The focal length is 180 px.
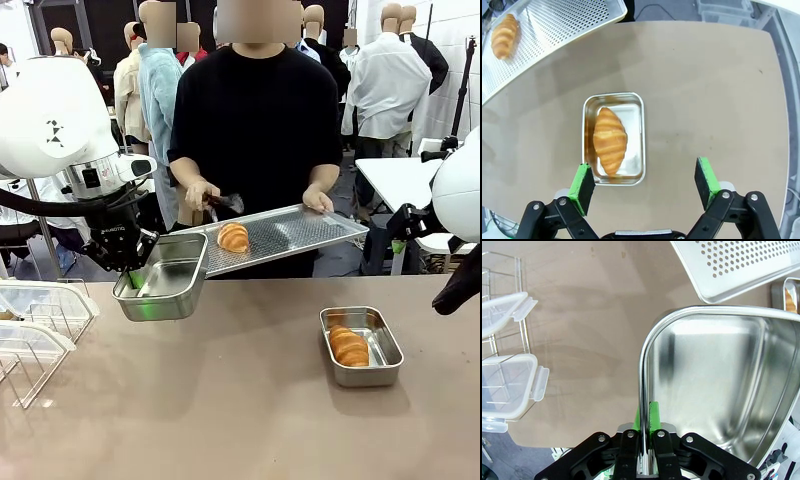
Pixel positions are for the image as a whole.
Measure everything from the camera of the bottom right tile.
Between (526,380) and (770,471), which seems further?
(770,471)

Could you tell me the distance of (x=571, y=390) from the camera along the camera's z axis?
0.365 meters

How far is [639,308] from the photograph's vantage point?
0.329 meters

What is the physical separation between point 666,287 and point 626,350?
0.141 meters

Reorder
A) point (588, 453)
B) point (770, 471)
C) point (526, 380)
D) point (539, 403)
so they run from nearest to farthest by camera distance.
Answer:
1. point (588, 453)
2. point (526, 380)
3. point (539, 403)
4. point (770, 471)

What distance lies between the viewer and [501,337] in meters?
0.314

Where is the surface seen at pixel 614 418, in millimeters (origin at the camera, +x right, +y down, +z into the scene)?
(-60, 130, 396)

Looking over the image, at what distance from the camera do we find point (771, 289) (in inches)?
13.26

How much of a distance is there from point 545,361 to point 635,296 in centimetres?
22.1

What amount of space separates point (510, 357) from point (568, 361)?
0.119 meters

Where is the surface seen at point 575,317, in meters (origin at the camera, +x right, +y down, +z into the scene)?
(-0.123, -0.080, 0.322)

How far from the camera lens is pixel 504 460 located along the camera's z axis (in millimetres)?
1423

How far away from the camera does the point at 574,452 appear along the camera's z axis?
0.089 meters

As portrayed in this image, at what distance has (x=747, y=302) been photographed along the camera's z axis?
34.4cm

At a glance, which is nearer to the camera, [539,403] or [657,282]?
[657,282]

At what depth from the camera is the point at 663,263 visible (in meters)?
0.308

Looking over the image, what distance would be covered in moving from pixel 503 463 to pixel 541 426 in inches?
78.32
